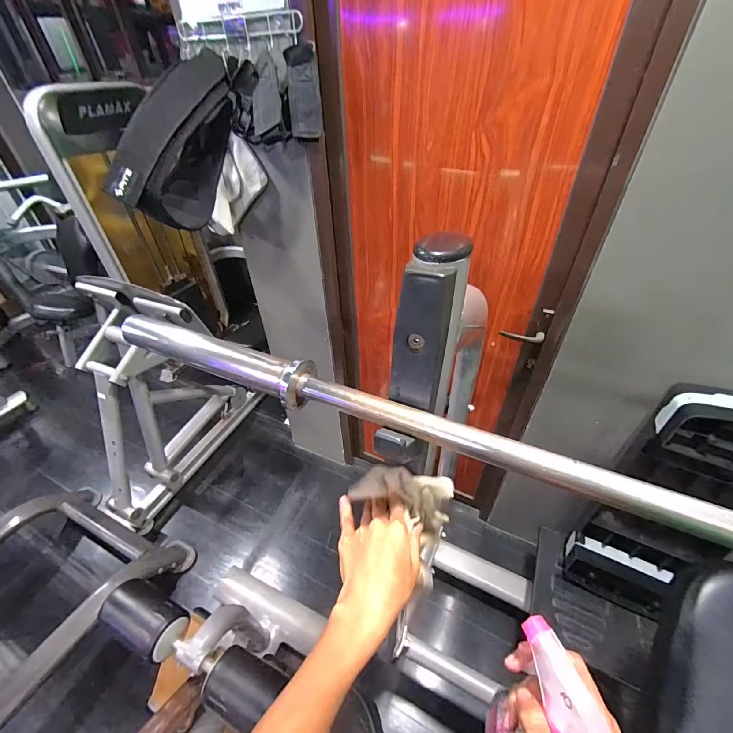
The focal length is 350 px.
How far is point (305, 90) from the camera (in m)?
0.73
